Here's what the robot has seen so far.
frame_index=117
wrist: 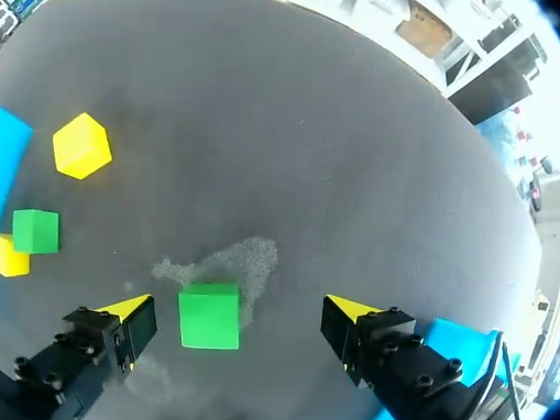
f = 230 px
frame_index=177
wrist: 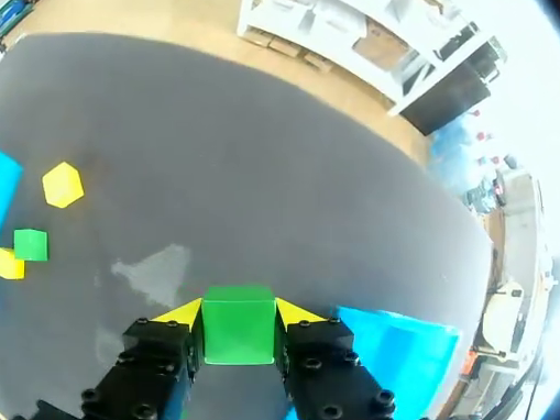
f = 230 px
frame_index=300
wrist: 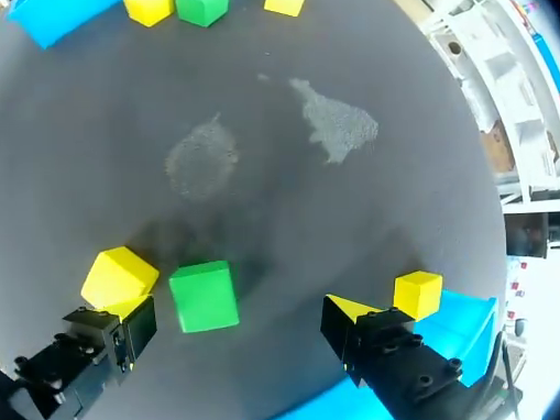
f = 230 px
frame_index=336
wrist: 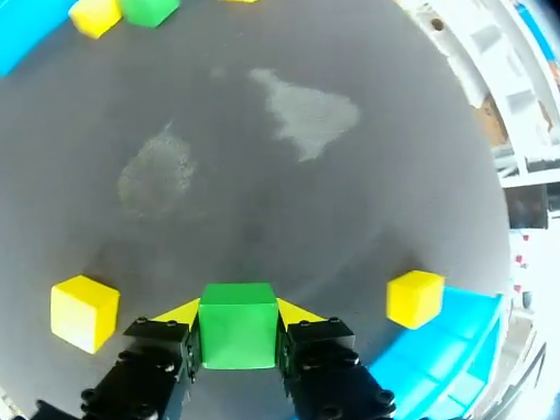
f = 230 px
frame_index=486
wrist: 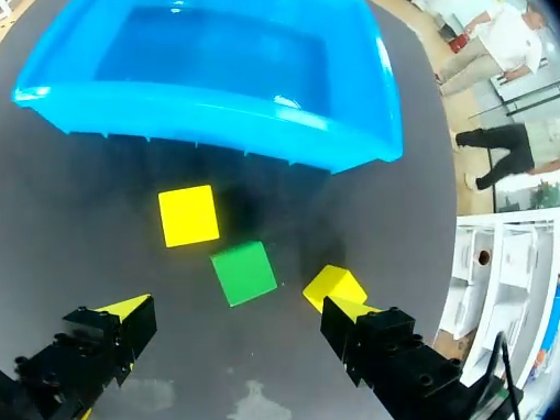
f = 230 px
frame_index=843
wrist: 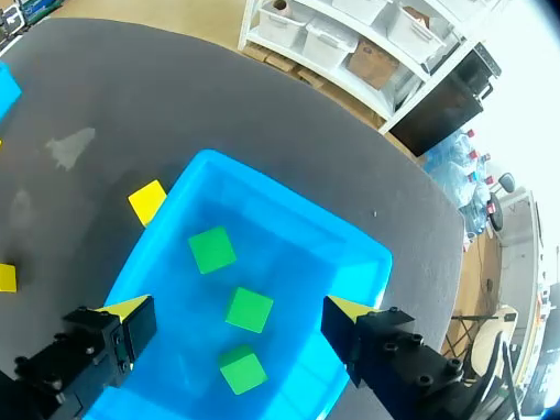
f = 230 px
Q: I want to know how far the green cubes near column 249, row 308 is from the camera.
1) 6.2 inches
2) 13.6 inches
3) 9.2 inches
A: 1
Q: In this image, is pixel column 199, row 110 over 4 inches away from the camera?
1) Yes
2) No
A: 1
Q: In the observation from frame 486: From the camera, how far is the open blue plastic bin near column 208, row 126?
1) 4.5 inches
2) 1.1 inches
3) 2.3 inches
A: 1
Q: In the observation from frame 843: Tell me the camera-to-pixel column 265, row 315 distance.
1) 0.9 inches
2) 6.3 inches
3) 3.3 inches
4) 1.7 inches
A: 2
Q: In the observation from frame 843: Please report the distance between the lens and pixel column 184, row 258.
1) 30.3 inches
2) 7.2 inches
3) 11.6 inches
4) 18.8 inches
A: 2
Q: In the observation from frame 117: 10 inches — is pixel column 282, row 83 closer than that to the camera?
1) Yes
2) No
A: 1
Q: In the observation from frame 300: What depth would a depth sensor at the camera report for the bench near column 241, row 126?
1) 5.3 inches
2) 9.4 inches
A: 1
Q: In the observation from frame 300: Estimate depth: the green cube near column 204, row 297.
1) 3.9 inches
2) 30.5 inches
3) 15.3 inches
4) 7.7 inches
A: 1
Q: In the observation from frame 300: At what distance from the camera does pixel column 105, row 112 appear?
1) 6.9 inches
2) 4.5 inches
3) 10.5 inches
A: 2
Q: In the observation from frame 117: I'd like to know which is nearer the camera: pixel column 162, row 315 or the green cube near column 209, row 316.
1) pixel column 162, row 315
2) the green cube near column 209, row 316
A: 2
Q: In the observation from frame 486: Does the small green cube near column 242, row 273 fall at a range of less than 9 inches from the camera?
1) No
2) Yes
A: 2
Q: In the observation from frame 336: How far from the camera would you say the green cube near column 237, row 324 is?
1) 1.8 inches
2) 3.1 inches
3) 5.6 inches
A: 2
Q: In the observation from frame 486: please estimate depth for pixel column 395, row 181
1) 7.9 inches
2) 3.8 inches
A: 1
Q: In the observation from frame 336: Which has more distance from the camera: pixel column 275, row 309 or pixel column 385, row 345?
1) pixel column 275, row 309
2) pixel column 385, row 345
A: 2
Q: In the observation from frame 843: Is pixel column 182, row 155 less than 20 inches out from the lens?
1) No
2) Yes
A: 2
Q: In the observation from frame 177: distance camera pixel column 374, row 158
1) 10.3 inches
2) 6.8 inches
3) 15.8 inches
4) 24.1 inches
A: 1
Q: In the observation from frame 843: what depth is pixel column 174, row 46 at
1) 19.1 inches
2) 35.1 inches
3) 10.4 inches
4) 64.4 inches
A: 3
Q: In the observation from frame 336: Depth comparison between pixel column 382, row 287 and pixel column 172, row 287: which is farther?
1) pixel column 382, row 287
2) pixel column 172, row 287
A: 1
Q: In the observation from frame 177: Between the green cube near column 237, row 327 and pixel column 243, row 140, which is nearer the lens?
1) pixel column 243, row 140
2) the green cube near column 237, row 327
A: 2
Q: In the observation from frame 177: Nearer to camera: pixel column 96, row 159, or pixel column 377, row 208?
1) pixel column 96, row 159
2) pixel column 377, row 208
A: 1
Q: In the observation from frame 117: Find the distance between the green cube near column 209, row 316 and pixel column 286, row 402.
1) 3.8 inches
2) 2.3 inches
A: 1
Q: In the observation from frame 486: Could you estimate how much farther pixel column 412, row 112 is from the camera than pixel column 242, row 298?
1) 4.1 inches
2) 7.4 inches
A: 1
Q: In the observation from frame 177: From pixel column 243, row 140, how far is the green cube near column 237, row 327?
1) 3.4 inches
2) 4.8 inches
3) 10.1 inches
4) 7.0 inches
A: 4
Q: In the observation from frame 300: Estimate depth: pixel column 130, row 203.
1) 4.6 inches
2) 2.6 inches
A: 1
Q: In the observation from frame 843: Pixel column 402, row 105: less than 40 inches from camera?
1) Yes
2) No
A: 2
